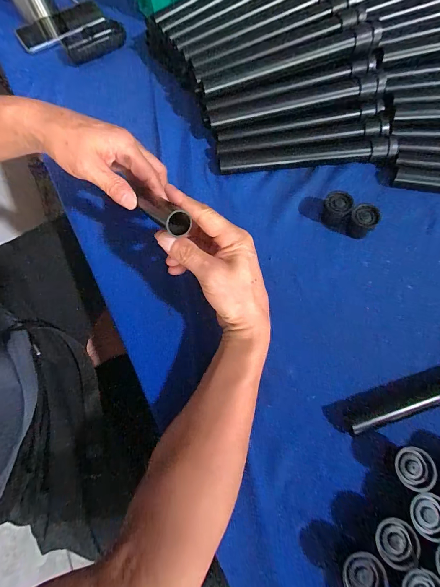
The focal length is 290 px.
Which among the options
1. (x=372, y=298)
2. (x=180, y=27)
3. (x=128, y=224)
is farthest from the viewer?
(x=180, y=27)

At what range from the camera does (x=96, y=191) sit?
42.2 centimetres

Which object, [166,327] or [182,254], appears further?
[166,327]

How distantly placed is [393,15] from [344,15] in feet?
0.301

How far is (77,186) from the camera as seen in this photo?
1.404ft

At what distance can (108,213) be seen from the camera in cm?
41.0

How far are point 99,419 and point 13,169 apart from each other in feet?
3.329

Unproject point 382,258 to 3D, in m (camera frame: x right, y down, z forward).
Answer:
(0.209, -0.044, 0.371)

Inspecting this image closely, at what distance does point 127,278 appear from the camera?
0.382 m

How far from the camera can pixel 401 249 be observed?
0.375 meters

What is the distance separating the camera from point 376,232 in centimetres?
38.2

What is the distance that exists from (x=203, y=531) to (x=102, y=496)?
20.0cm

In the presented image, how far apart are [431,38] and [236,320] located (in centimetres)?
49.9

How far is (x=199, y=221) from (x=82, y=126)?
0.488 feet

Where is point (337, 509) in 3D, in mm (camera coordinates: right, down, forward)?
(112, 205, 275)

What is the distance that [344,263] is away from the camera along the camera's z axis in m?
0.371

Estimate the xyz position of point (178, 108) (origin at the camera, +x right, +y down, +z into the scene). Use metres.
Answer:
(-0.068, -0.306, 0.478)

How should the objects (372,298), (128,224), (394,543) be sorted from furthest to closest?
(128,224)
(372,298)
(394,543)

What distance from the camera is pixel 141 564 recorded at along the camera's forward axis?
0.724ft

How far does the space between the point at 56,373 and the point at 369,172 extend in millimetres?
531

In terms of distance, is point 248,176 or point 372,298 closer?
point 372,298

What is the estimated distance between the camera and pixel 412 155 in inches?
15.86

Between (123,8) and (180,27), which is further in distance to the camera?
(123,8)
